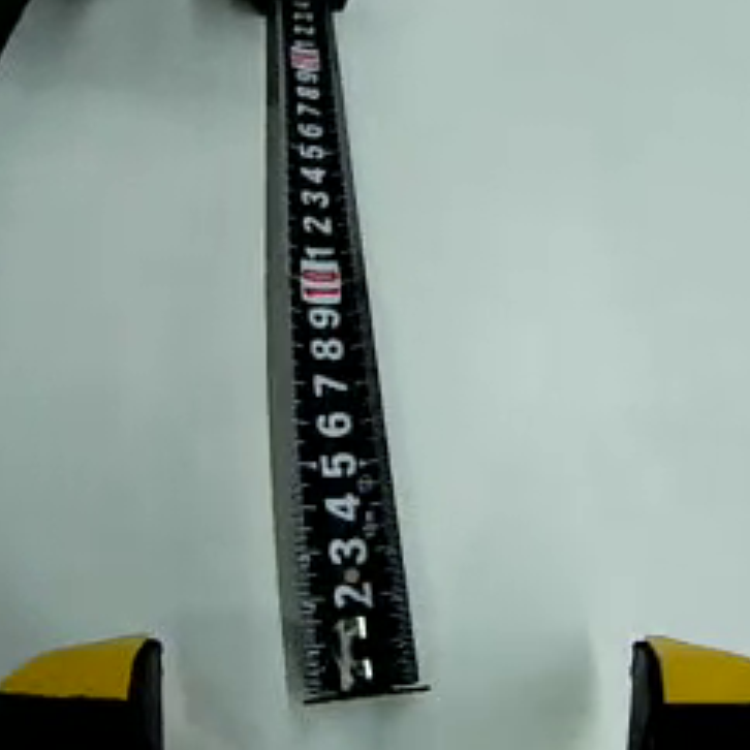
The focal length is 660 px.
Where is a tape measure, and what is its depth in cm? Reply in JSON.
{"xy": [345, 596], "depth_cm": 13.2}
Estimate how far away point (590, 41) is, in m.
0.26
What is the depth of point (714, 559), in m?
0.15
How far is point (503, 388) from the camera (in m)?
0.17
